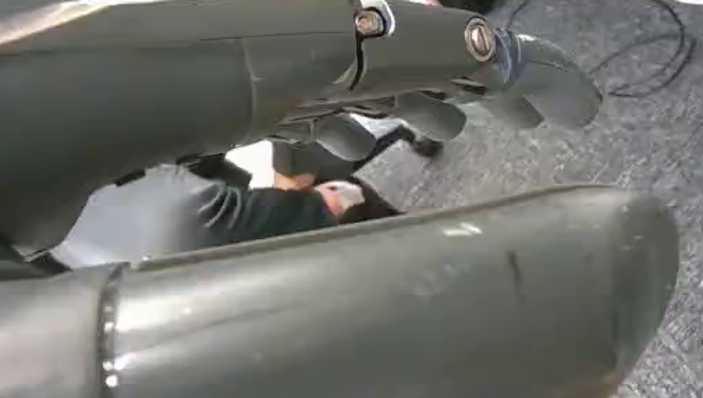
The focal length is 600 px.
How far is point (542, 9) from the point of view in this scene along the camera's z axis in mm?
1199

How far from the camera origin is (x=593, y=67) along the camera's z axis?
976 mm

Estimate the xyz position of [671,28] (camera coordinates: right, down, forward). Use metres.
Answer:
(0.496, -0.267, 0.886)

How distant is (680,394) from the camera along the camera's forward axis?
57.4cm

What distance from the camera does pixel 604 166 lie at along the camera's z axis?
0.84 meters

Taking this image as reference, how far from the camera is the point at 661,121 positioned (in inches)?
31.66

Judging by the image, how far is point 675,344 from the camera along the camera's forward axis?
0.61 meters

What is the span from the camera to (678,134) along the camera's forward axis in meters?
0.77

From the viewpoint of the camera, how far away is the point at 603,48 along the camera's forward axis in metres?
0.99

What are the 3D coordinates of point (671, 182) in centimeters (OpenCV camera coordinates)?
(41.9, -2.3, 73.3)

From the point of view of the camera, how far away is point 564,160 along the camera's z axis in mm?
911

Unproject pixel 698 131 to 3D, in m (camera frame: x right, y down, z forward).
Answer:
(0.462, -0.093, 0.746)
